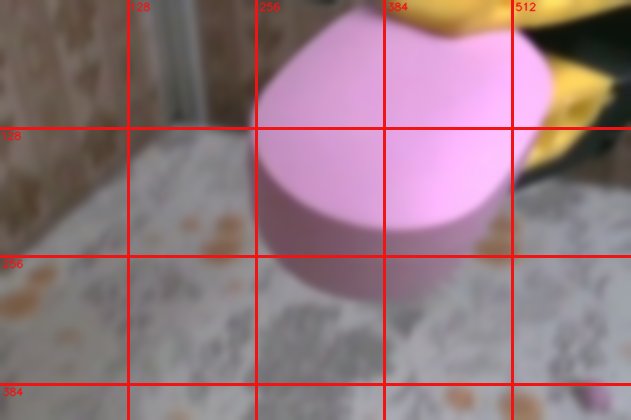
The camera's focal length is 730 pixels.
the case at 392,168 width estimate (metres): 0.040
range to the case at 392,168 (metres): 0.105
